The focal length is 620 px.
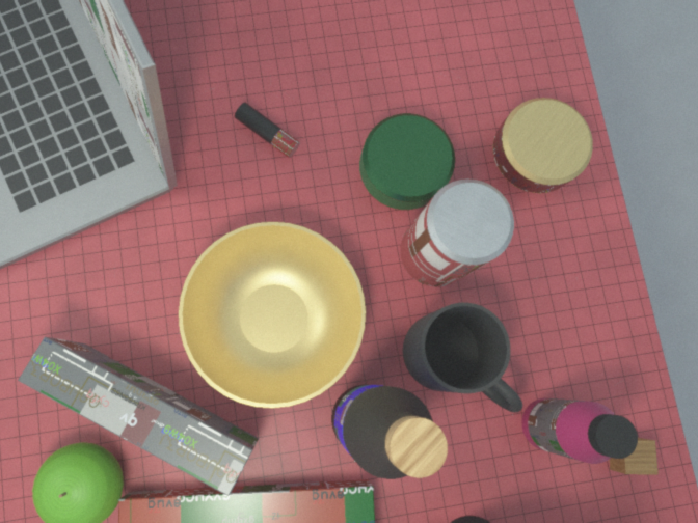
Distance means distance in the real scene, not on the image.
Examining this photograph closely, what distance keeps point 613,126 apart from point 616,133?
0.055 feet

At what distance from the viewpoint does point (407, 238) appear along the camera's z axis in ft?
1.781

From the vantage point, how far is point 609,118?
1.319 m

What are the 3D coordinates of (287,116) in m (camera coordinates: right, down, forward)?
(-0.060, -0.140, 0.596)

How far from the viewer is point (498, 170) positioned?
0.606 metres

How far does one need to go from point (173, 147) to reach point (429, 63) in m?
0.264

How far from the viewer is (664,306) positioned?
1.254m

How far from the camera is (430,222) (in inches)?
18.28

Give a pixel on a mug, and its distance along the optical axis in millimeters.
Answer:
[461,353], 566 millimeters

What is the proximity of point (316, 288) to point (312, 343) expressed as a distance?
1.94 inches

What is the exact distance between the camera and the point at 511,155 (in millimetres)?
574

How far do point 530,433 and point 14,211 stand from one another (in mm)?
496

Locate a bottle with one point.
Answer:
[579, 430]

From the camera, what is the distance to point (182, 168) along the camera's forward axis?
1.893ft

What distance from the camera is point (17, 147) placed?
21.76 inches

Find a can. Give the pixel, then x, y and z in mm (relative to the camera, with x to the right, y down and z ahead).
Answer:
(457, 232), at (80, -21, 463)

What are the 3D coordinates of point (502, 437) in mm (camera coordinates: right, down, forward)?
(136, 156, 559)
